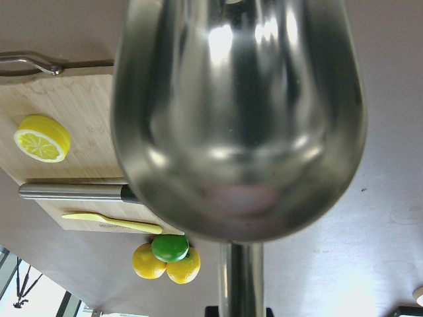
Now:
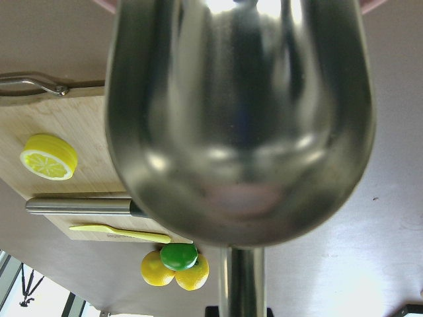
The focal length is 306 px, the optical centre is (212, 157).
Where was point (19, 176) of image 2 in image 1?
[13, 159]
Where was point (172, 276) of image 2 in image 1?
[163, 269]
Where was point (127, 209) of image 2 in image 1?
[118, 195]
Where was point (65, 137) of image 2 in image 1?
[59, 118]
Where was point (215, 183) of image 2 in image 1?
moved
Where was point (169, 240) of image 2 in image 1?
[161, 230]
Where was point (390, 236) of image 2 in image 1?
[380, 231]
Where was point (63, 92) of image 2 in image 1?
[57, 71]
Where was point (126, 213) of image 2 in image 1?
[117, 199]
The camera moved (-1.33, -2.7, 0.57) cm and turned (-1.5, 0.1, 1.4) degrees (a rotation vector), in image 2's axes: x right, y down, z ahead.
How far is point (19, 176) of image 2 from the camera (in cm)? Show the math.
Match in image 1: (13, 159)
Lens distortion: small
With the camera's turn undone = (13, 159) rotated by (1.5, -0.1, -1.4) degrees = (12, 156)
Shift in y = 156 − 176 = -20 px
Pixels from centre = 156 − 157 = -1 px
Depth = (focal length × move down − pixels from centre × move ahead) ÷ shift = (306 × (-2.7) − (-1) × 0.57) ÷ (-20) = (-826.2 − (-0.57)) ÷ (-20) = -825.63 ÷ (-20) = 41.3 cm
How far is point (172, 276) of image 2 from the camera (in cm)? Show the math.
Match in image 1: (163, 269)
Lens distortion: small
With the camera's turn undone = (163, 269) rotated by (1.5, -0.1, -1.4) degrees = (166, 261)
Shift in y = 261 − 276 = -15 px
Pixels from centre = 261 − 157 = 104 px
Depth = (focal length × move down − pixels from centre × move ahead) ÷ shift = (306 × (-2.7) − 104 × 0.57) ÷ (-15) = (-826.2 − 59.28) ÷ (-15) = -885.48 ÷ (-15) = 59.0 cm
